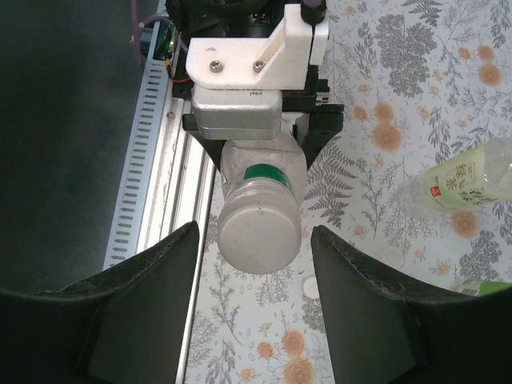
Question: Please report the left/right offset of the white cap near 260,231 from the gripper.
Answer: 0.3 cm right

